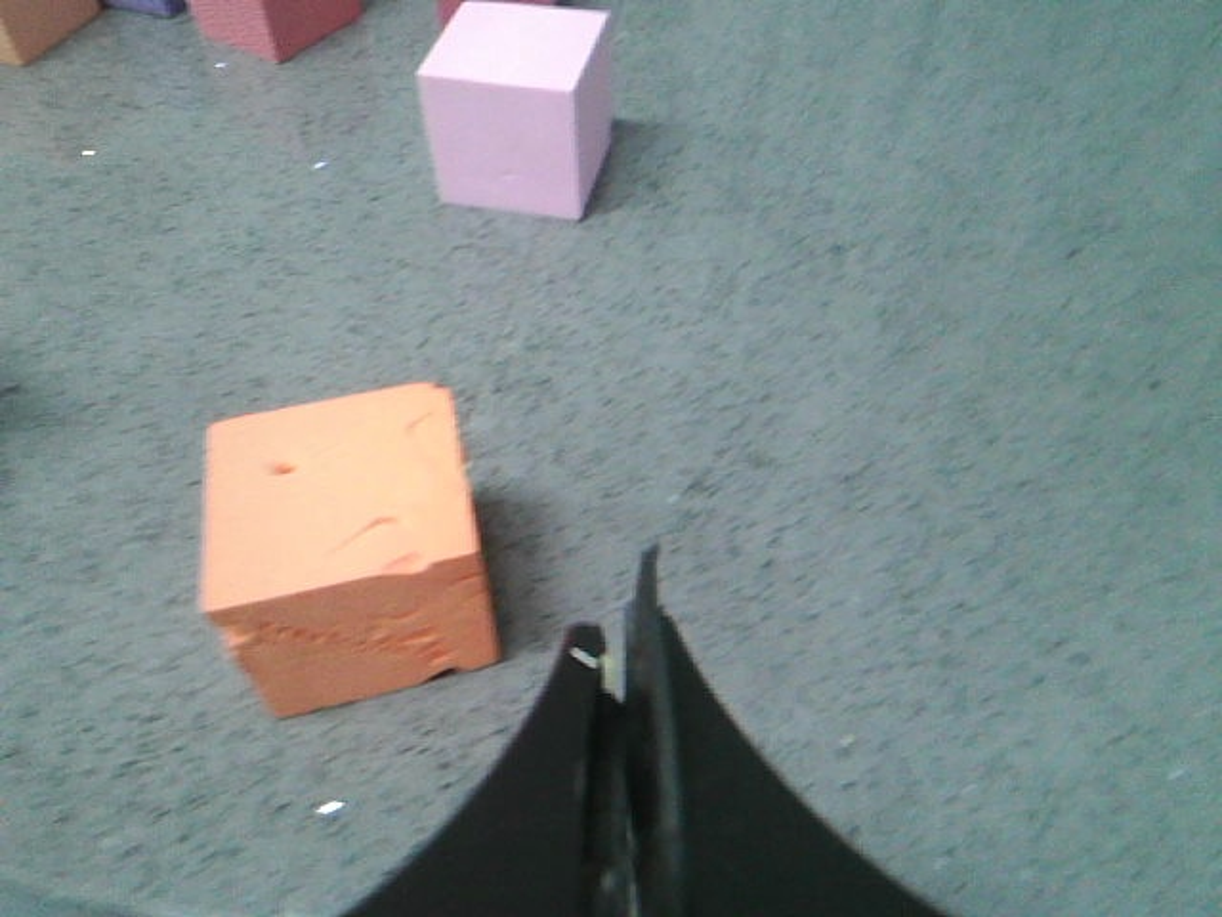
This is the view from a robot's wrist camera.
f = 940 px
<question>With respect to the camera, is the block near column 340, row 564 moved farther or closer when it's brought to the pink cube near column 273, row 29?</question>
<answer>Farther.</answer>
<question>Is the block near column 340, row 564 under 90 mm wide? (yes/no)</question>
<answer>Yes.</answer>
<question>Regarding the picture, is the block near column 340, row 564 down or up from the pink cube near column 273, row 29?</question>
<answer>Down.</answer>
